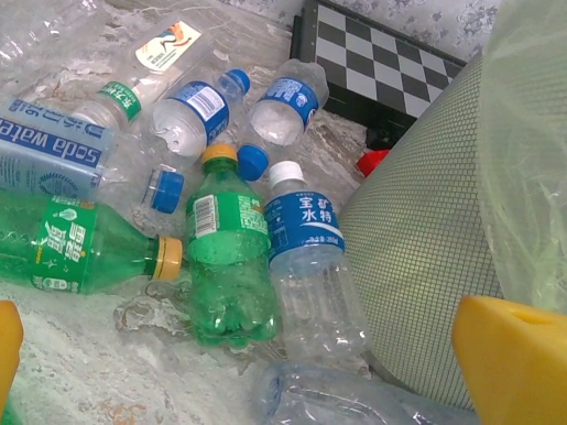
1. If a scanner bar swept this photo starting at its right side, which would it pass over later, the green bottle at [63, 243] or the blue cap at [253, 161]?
The green bottle
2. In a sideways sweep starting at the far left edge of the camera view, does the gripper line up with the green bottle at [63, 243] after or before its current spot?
Before
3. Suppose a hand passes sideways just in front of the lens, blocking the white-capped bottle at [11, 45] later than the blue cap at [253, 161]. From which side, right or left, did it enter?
Right
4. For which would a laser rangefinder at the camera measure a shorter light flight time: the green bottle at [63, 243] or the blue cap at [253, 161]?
The green bottle
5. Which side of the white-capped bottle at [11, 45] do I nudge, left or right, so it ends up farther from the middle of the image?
Right
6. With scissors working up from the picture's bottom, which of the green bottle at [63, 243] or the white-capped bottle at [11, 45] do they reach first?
The green bottle
